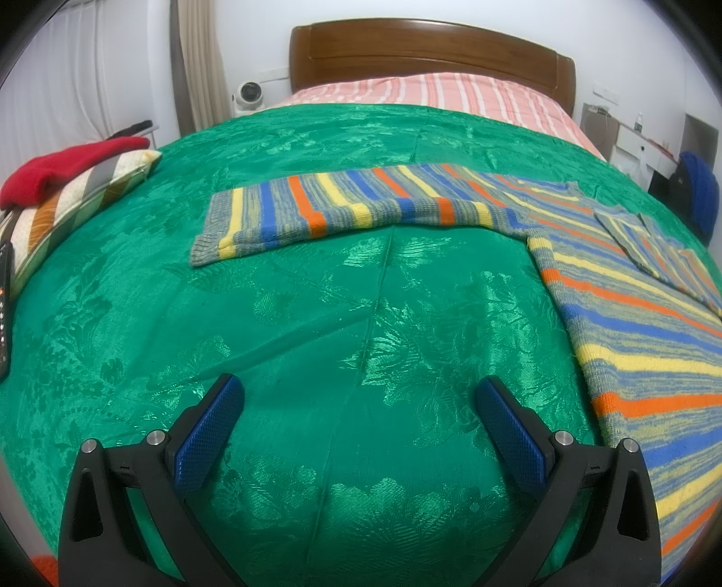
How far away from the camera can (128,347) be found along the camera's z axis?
0.100 meters

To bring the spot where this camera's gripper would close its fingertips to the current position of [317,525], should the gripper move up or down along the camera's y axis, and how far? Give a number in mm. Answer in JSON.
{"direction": "down", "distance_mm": 31}

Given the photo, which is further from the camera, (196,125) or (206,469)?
(196,125)

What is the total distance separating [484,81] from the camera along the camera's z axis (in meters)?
1.001

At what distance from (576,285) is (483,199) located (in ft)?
0.347

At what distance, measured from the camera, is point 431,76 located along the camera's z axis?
1089 millimetres

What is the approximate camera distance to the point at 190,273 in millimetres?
140

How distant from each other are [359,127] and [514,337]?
1.454 feet

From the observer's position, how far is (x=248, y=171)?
25.9 centimetres

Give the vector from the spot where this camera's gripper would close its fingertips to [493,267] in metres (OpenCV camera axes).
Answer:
(0.074, -0.052, 0.011)

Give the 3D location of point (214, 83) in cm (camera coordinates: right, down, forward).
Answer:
(-108.6, -161.2, 140.8)

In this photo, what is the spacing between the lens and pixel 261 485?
0.227 feet

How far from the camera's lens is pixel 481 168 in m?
0.287

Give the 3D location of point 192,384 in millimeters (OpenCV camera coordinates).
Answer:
(-66, 33, 92)

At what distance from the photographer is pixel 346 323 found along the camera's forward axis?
115mm

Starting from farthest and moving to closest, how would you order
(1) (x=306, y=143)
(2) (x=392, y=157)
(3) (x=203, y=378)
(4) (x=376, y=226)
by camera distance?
(1) (x=306, y=143), (2) (x=392, y=157), (4) (x=376, y=226), (3) (x=203, y=378)

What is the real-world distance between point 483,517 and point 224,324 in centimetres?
12.5

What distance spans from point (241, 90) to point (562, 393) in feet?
7.059

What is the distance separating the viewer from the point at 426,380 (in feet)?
0.314

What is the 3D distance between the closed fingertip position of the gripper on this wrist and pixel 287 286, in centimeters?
5.3

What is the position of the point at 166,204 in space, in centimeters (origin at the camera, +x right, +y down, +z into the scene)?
(-19.3, -9.4, 21.9)

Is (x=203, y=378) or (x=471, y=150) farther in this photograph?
(x=471, y=150)

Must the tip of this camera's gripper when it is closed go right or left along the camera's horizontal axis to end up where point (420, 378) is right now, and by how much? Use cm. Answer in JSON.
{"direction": "right", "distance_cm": 2.2}

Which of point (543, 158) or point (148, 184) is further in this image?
point (543, 158)

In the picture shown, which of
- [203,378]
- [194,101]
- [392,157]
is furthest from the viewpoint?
[194,101]

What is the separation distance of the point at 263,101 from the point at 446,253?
2.114 m

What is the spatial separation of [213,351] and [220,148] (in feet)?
1.334
